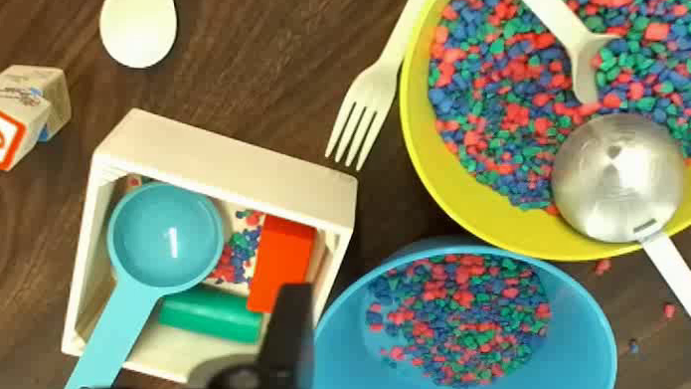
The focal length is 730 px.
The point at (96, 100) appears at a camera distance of 41.0 centimetres.
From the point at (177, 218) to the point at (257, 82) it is 8.8 centimetres.
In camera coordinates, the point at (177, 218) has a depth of 41.2 centimetres.
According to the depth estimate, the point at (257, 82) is 40.1 centimetres from the camera.
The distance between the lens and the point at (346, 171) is 42.1 centimetres.
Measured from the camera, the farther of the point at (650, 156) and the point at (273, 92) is the point at (273, 92).
